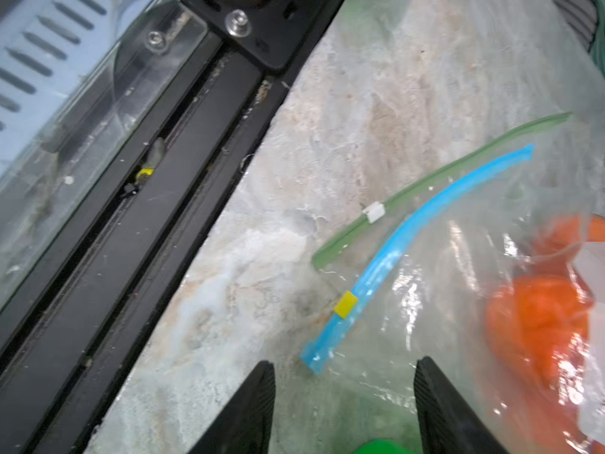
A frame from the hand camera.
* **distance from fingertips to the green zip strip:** 4 in
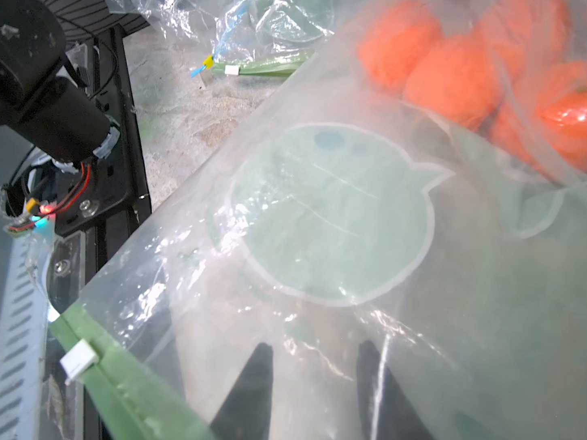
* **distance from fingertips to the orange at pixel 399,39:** 9 in
